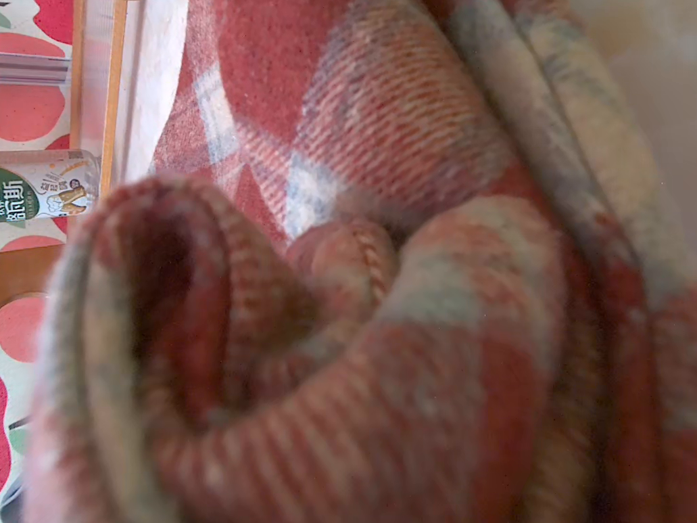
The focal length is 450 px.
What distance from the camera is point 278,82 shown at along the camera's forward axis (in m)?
0.089

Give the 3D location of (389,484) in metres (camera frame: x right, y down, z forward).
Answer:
(0.004, 0.022, 0.052)

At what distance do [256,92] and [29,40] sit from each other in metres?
0.796

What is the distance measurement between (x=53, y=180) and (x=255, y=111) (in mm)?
434

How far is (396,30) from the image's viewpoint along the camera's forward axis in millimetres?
78

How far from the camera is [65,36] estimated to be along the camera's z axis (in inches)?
25.97

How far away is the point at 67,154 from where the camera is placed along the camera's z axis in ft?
1.459

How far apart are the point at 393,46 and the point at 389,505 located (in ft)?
0.212

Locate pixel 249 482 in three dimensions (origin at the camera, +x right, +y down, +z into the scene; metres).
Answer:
(-0.010, 0.021, 0.050)

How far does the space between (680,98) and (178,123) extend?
0.209 m

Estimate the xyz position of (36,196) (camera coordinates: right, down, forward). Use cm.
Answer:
(-30.8, -6.0, 42.2)

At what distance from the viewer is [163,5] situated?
301 mm

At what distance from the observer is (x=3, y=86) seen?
27.81 inches

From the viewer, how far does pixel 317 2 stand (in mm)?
82

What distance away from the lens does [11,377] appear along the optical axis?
0.705m

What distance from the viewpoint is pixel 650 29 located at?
8.7 cm
